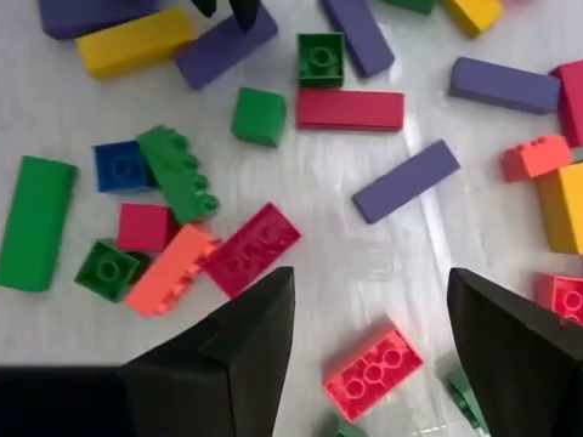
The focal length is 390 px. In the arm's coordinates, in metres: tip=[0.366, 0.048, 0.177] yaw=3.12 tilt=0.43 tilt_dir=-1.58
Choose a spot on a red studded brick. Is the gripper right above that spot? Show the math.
Red studded brick: pixel (371, 369)
Going straight down, the gripper lands at: (352, 262)
Error right in the image ~ 0.013 m
Error up in the image ~ -0.072 m
Image right, in the arm's axes = (cos(yaw), sin(yaw)) = (cos(3.12), sin(3.12)) = (-1.000, 0.022)
Image up, in the arm's axes = (-sin(yaw), cos(yaw)) = (-0.022, -1.000)
Move = error right * image right + error up * image up = 0.013 * (-1.000, 0.022) + (-0.072) * (-0.022, -1.000) = (-0.011, 0.072) m
Target = tip + move = (0.366, 0.048) + (-0.011, 0.072) = (0.355, 0.120) m
Length of the move = sqrt((-0.011)**2 + 0.072**2) = 0.073 m
Lined up (within 0.02 m)? 0.073 >= 0.02, so no
